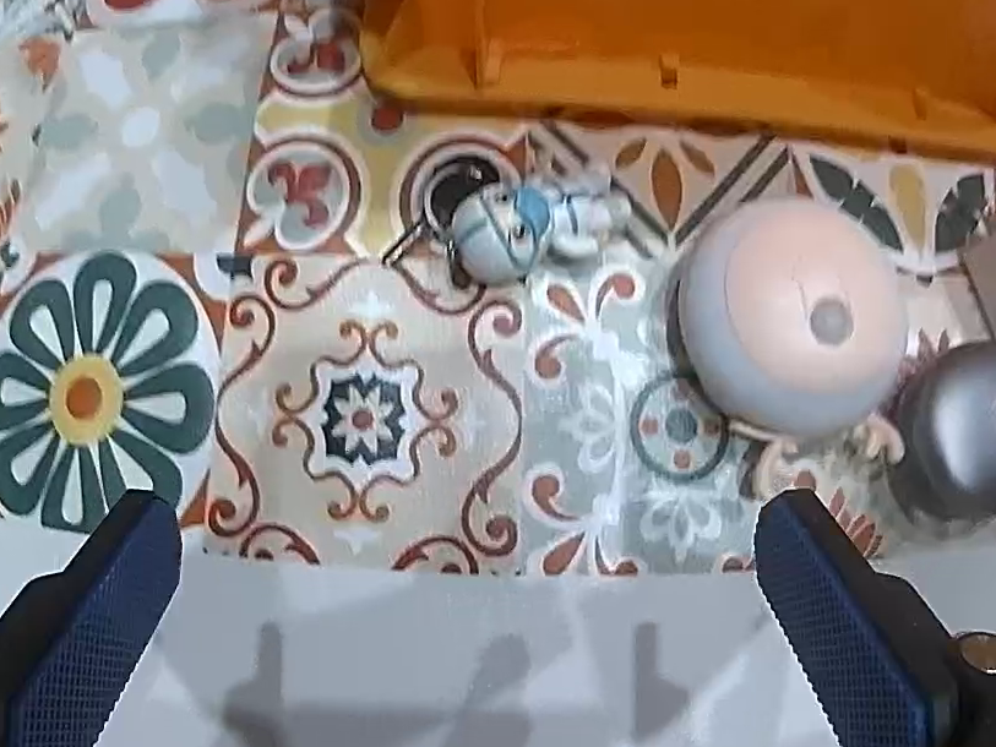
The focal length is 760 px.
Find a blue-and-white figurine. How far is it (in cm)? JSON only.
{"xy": [507, 228], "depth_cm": 20.4}
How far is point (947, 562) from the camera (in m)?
0.191
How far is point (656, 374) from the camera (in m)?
0.215
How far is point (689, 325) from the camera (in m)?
0.200
